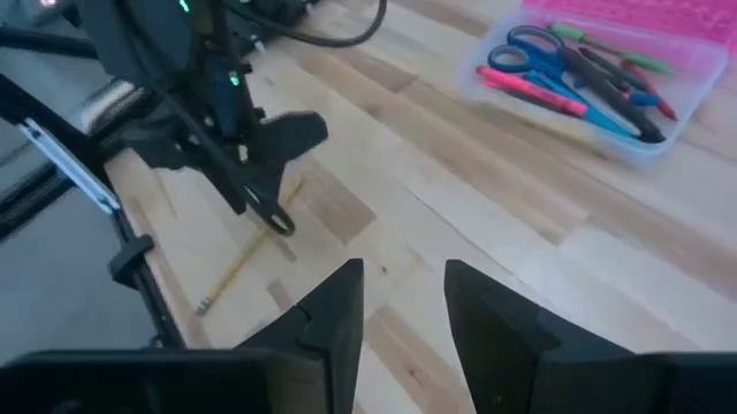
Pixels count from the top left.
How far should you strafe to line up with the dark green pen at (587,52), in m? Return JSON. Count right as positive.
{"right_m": 0.226}
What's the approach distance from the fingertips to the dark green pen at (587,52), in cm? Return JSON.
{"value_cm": 34.4}
